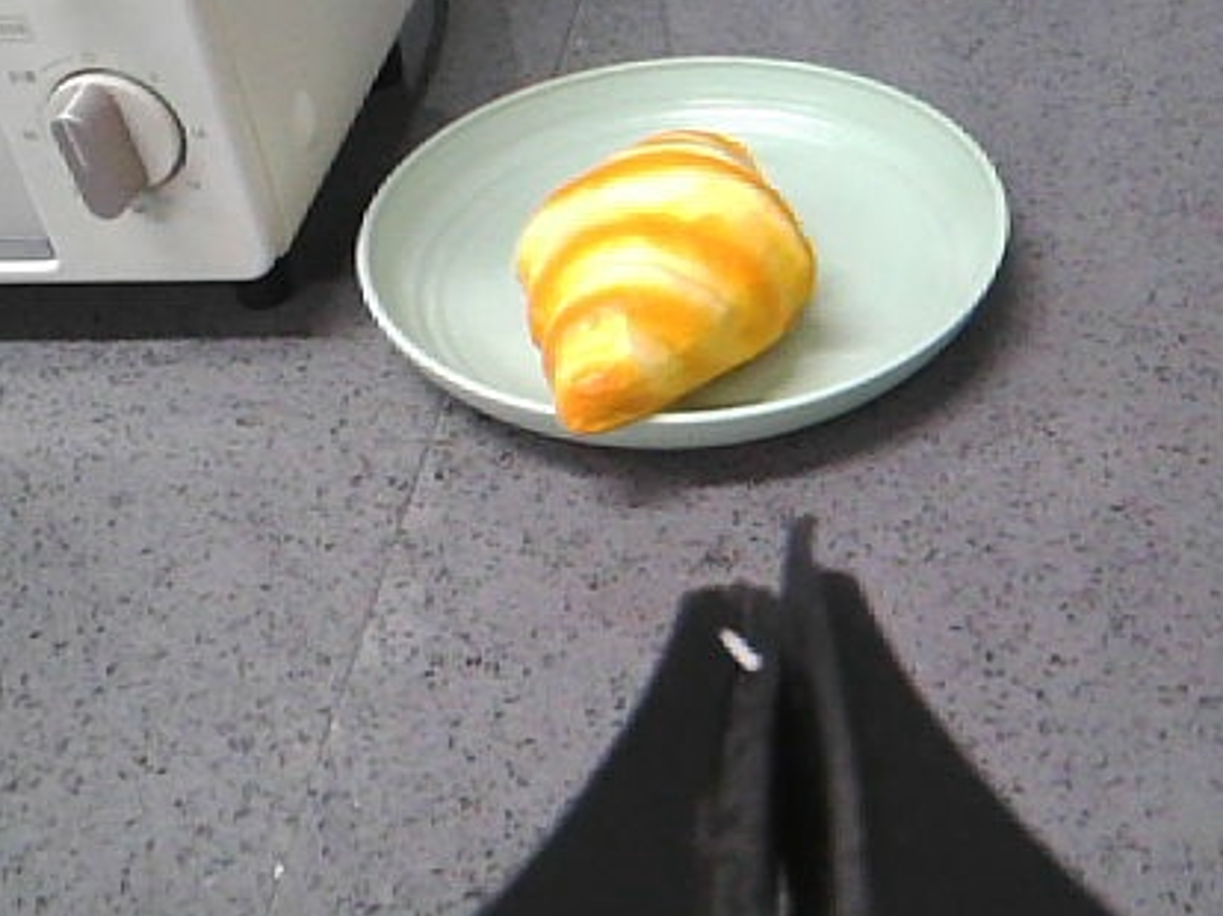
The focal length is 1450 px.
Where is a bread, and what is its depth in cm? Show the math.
Location: (669, 264)
Edges: (535, 340), (782, 199)
Apparent size = √((782 − 535)² + (340 − 199)²) = 284 px
True size ≈ 7.7 cm
Distance = focal length × true size ÷ apparent size = 1450 × 7.7 ÷ 284 = 39.3 cm
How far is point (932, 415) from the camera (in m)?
0.406
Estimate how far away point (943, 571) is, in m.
0.359
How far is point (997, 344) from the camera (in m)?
0.430
